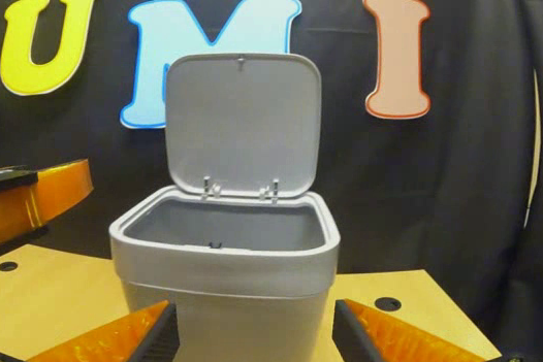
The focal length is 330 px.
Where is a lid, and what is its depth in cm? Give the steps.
Pixel: (241, 96)
Opposite edges: (166, 124), (319, 124)
Apparent span = 319 − 166 = 153 px
Physical span ≈ 18.6 cm
Distance = focal length × physical span / apparent span = 330 × 18.6 / 153 = 40.1 cm
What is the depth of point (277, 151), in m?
0.394
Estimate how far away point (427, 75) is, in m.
0.590
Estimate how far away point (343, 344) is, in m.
0.123
